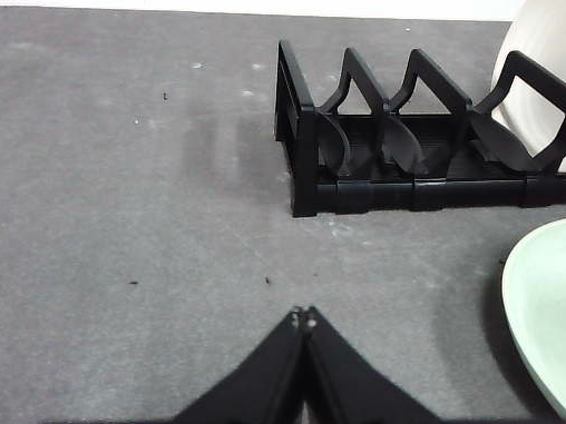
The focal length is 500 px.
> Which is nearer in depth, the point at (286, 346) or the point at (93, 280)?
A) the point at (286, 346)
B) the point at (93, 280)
A) the point at (286, 346)
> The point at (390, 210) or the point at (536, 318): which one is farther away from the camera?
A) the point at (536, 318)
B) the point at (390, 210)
B) the point at (390, 210)
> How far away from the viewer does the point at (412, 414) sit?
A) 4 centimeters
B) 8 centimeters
B) 8 centimeters
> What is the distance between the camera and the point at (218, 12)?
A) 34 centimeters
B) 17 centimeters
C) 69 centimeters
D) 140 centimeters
C) 69 centimeters
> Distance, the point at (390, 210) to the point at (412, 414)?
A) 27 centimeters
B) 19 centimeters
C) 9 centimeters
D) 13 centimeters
A) 27 centimeters
